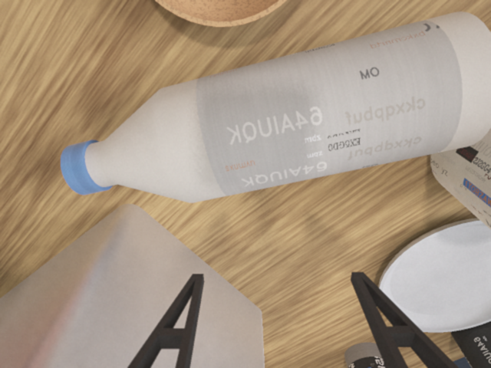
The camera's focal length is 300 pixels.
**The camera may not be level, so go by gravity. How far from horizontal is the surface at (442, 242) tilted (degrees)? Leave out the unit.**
0

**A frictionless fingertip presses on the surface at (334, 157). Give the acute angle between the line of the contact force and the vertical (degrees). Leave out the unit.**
19

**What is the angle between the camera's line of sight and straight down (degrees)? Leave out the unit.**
31

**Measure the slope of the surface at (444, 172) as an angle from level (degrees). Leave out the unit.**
90

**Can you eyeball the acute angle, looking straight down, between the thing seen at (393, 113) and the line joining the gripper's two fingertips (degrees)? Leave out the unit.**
13

